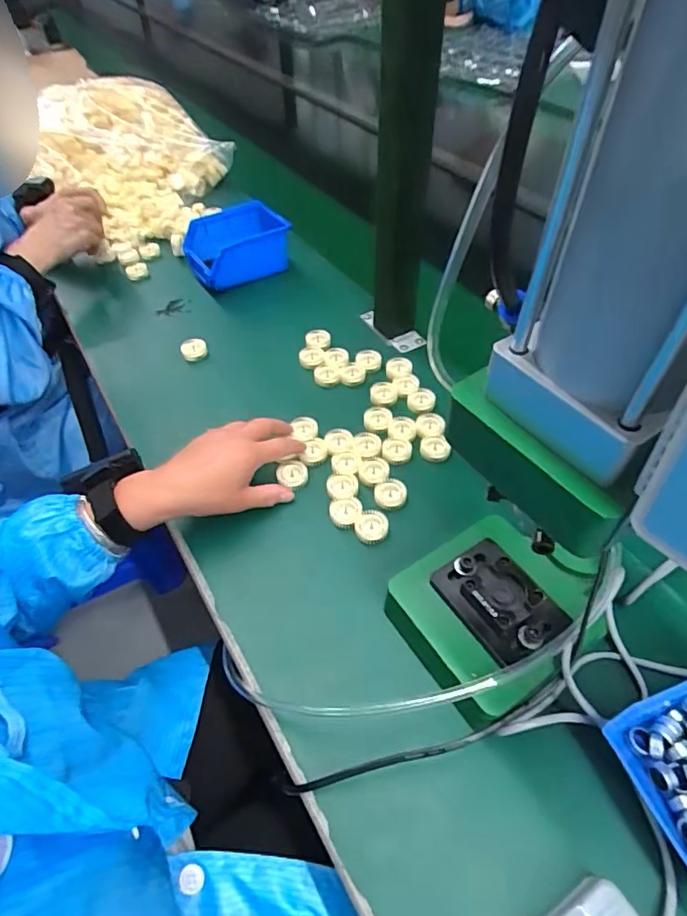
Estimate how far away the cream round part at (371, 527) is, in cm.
50.5
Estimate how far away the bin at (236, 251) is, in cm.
78.8
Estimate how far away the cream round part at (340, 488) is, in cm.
53.4
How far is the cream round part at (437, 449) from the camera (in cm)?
56.8
